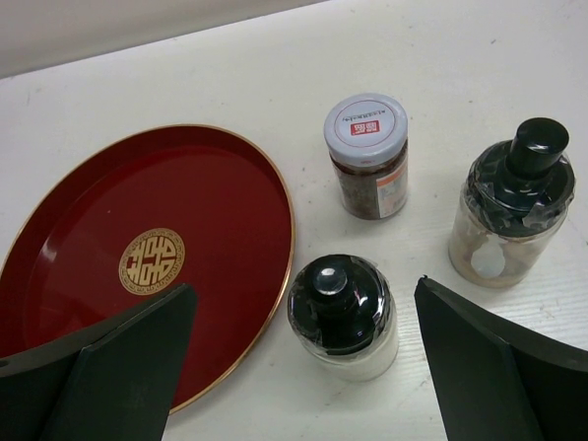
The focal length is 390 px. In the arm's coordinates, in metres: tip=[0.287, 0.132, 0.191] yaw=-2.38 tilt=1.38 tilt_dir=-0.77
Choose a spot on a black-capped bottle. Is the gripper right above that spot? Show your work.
Black-capped bottle: at (340, 314)
Going straight down, the gripper lands at: (332, 331)
Gap right in the image ≈ 0.006 m
Gap up in the image ≈ 0.006 m
Image right, in the arm's axes = (cos(yaw), sin(yaw)) = (cos(-2.38), sin(-2.38)) = (-0.724, -0.690)
Image up, in the arm's axes = (-sin(yaw), cos(yaw)) = (0.690, -0.724)
Move = gap right × image right + gap up × image up = 0.006 × (-0.724, -0.690) + 0.006 × (0.690, -0.724) = (0.000, -0.008) m
Goal = tip + move = (0.287, 0.132) + (0.000, -0.008) = (0.287, 0.124) m
Length of the move = √(0.000² + (-0.008)²) = 0.008 m
Lined up (within 0.02 m)? 0.008 < 0.02, so yes
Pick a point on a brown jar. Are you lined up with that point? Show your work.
Brown jar: at (366, 159)
Going straight down, the gripper lands at: (332, 331)
Gap right in the image ≈ 0.025 m
Gap up in the image ≈ 0.127 m
Image right, in the arm's axes = (cos(yaw), sin(yaw)) = (cos(-2.38), sin(-2.38)) = (-0.724, -0.690)
Image up, in the arm's axes = (-sin(yaw), cos(yaw)) = (0.690, -0.724)
Move = gap right × image right + gap up × image up = 0.025 × (-0.724, -0.690) + 0.127 × (0.690, -0.724) = (0.070, -0.109) m
Goal = tip + move = (0.287, 0.132) + (0.070, -0.109) = (0.357, 0.023) m
Length of the move = √(0.070² + (-0.109)²) = 0.130 m
Lined up (within 0.02 m)? 0.130 ≥ 0.02, so no
